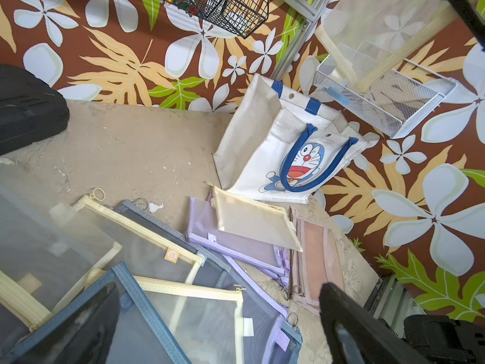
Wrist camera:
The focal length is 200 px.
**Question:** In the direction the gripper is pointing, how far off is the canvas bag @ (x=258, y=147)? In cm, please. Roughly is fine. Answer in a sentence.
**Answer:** In the gripper's forward direction, the gap from the tips to the canvas bag @ (x=258, y=147) measures 35 cm.

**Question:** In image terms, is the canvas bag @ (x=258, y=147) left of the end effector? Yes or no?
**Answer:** no

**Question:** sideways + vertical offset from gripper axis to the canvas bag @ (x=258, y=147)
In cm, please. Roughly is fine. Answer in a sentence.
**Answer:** In the tool frame, pointing the fingers straight at the canvas bag @ (x=258, y=147) calls for a shift of 8 cm to the right and 5 cm down.

